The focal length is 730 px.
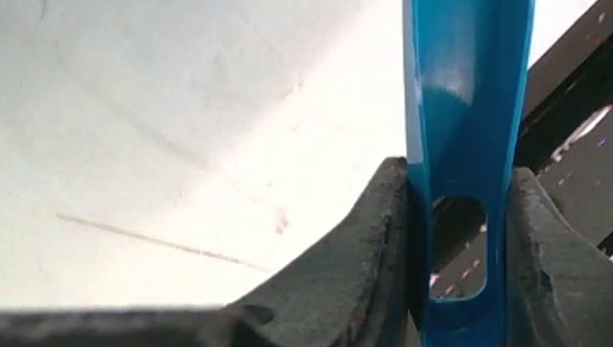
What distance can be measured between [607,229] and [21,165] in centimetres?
18.2

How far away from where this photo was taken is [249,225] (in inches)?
9.20

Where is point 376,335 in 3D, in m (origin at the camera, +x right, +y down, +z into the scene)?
(0.007, 0.015, 0.068)

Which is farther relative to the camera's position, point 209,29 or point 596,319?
point 209,29

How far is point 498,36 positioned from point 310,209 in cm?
12.3

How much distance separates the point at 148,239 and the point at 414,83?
13.3cm

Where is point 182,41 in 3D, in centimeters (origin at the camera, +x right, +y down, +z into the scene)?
(-3.2, -3.6, 20.7)

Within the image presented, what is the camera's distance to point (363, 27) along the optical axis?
0.681 ft

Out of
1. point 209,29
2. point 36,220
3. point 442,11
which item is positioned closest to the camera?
point 442,11

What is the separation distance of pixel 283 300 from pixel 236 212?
0.149 meters

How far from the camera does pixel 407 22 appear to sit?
0.118 metres

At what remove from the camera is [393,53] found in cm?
21.1

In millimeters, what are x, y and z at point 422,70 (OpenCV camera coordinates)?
(19, -17, 120)

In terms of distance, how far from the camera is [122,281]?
239mm

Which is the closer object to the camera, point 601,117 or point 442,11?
point 442,11

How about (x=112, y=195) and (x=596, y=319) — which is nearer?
(x=596, y=319)

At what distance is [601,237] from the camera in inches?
9.56

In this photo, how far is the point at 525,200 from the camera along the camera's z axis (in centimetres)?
11.3

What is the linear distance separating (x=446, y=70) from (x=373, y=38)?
92 millimetres

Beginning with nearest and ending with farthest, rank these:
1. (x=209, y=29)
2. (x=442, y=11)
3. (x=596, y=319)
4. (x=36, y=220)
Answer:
1. (x=596, y=319)
2. (x=442, y=11)
3. (x=209, y=29)
4. (x=36, y=220)

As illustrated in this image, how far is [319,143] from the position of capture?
22.3 cm

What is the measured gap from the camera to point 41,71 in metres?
0.209

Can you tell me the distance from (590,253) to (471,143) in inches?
1.51
